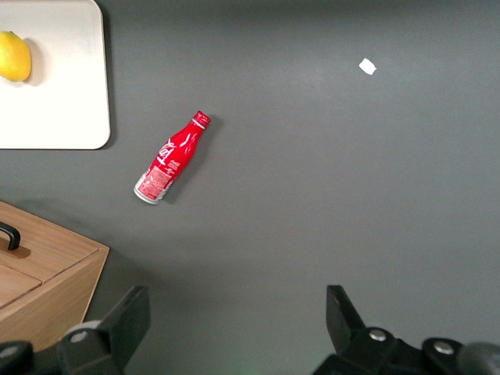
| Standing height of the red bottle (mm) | 45 |
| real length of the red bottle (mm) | 192 |
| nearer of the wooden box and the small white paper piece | wooden box |
